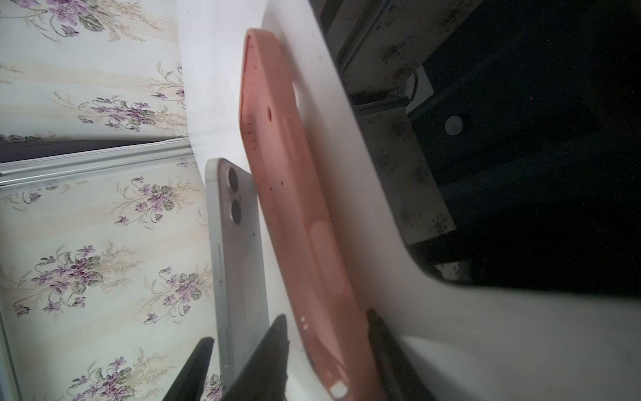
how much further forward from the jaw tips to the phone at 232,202 4 centimetres.
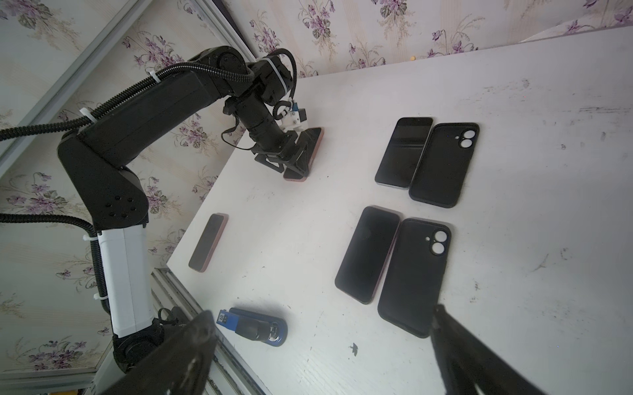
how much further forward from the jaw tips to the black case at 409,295 16 centimetres.
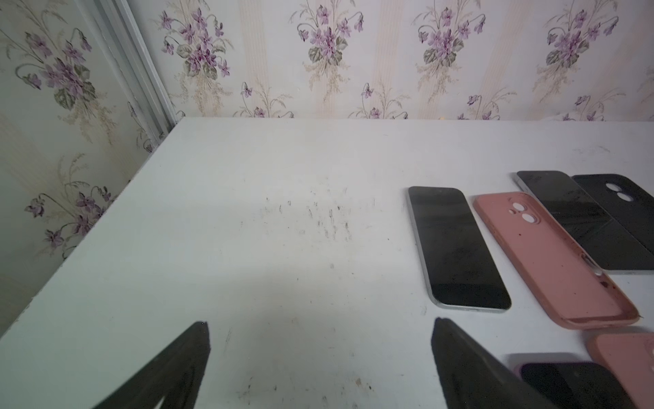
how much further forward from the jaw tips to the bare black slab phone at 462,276 11 centimetres.
